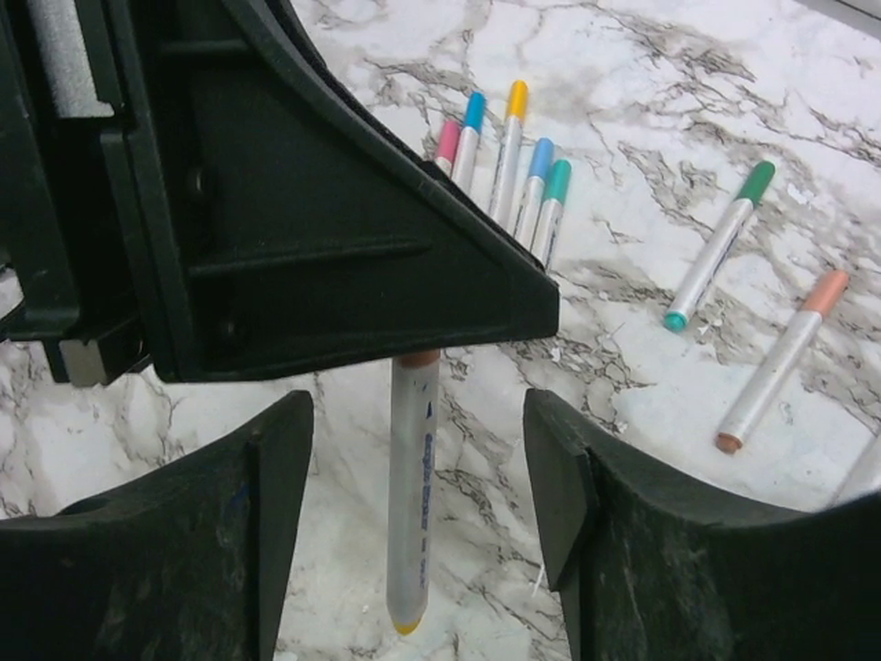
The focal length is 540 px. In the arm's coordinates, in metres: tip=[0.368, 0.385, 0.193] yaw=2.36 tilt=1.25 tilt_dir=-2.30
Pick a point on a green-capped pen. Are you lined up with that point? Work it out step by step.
Green-capped pen: pixel (717, 248)
Spot straight below the gripper: (418, 399)
Gap right in the image ≈ 0.148 m
Gap up in the image ≈ 0.122 m
Image right, in the arm's axes = (cos(yaw), sin(yaw)) = (cos(2.36), sin(2.36)) = (-0.710, 0.704)
Image up, in the arm's axes = (-sin(yaw), cos(yaw)) = (-0.704, -0.710)
Move = gap right × image right + gap up × image up = 0.148 × (-0.710, 0.704) + 0.122 × (-0.704, -0.710) = (-0.191, 0.018) m
New position = tip + move = (0.368, 0.385) + (-0.191, 0.018) = (0.177, 0.403) m
Length of the move = √((-0.191)² + 0.018²) = 0.192 m
Lined up (within 0.02 m)? 0.192 ≥ 0.02, so no
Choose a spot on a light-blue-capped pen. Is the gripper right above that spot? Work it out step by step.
Light-blue-capped pen: pixel (543, 154)
Spot straight below the gripper: (418, 399)
Gap right in the image ≈ 0.052 m
Gap up in the image ≈ 0.200 m
Image right, in the arm's axes = (cos(yaw), sin(yaw)) = (cos(2.36), sin(2.36)) = (-0.710, 0.704)
Image up, in the arm's axes = (-sin(yaw), cos(yaw)) = (-0.704, -0.710)
Move = gap right × image right + gap up × image up = 0.052 × (-0.710, 0.704) + 0.200 × (-0.704, -0.710) = (-0.178, -0.105) m
New position = tip + move = (0.368, 0.385) + (-0.178, -0.105) = (0.190, 0.280) m
Length of the move = √((-0.178)² + (-0.105)²) = 0.207 m
Lined up (within 0.02 m)? 0.207 ≥ 0.02, so no
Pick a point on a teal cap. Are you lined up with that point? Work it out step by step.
Teal cap: pixel (558, 179)
Spot straight below the gripper: (418, 399)
Gap right in the image ≈ 0.061 m
Gap up in the image ≈ 0.179 m
Image right, in the arm's axes = (cos(yaw), sin(yaw)) = (cos(2.36), sin(2.36)) = (-0.710, 0.704)
Image up, in the arm's axes = (-sin(yaw), cos(yaw)) = (-0.704, -0.710)
Move = gap right × image right + gap up × image up = 0.061 × (-0.710, 0.704) + 0.179 × (-0.704, -0.710) = (-0.169, -0.084) m
New position = tip + move = (0.368, 0.385) + (-0.169, -0.084) = (0.199, 0.301) m
Length of the move = √((-0.169)² + (-0.084)²) = 0.189 m
Lined up (within 0.02 m)? 0.189 ≥ 0.02, so no
